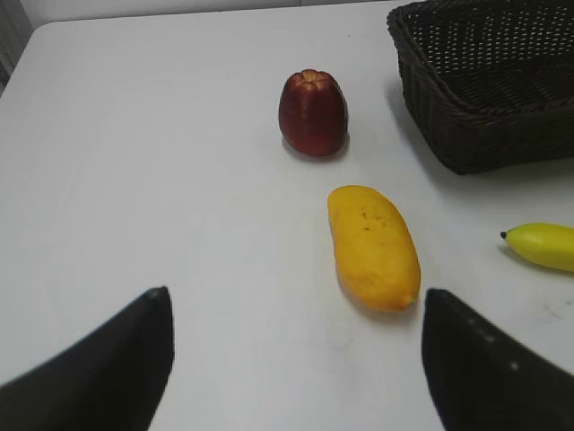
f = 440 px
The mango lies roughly 22.8 cm from the fingertips.
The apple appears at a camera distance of 44.7 cm.
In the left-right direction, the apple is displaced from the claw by 2.2 cm right.
